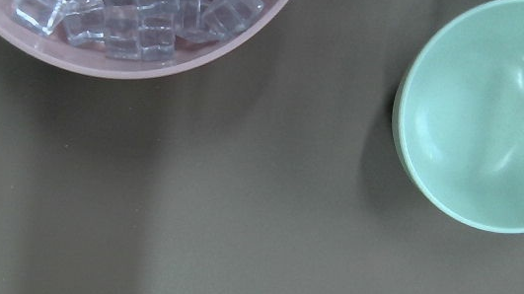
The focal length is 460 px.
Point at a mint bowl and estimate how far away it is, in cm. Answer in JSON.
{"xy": [474, 120], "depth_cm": 31.0}
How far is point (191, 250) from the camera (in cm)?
32.6
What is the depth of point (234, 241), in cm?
32.6
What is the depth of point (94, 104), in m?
0.32
